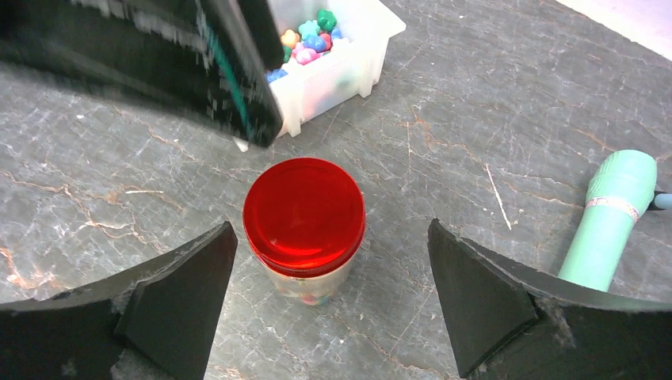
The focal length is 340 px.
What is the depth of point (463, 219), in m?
0.311
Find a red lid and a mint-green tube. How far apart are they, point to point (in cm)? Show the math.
Red lid: pixel (304, 214), depth ≈ 17.6 cm
Mint-green tube: pixel (621, 186), depth ≈ 28.7 cm
Offset in the image plane ≈ 25.9 cm
Depth offset = 28.7 − 17.6 = 11.1 cm
Total distance = √(offset in the image plane² + depth offset²) = √(25.9² + 11.1²) = 28.2 cm
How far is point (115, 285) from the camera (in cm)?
8.0
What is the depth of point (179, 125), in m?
0.344
